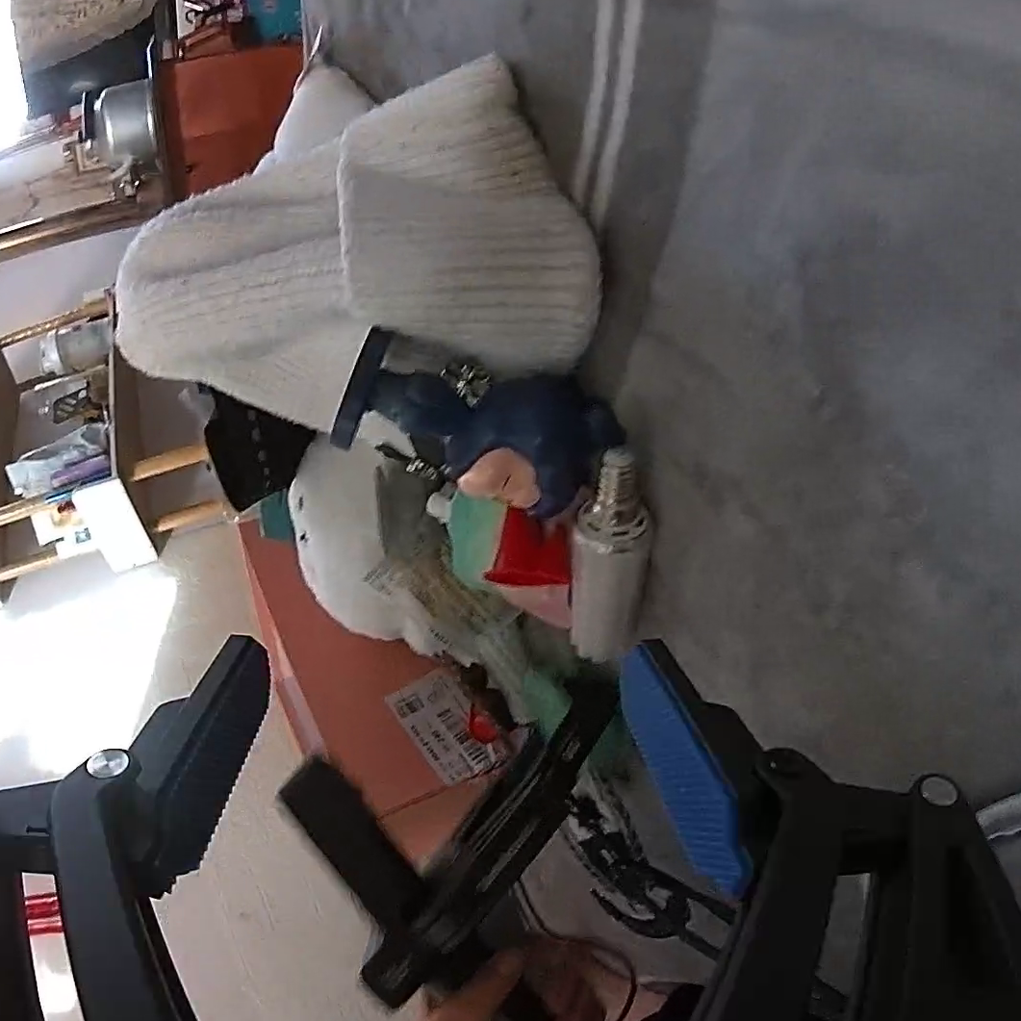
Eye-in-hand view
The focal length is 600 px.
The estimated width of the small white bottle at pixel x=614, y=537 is 3 cm.
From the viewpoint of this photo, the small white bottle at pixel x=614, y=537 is 20 cm away.
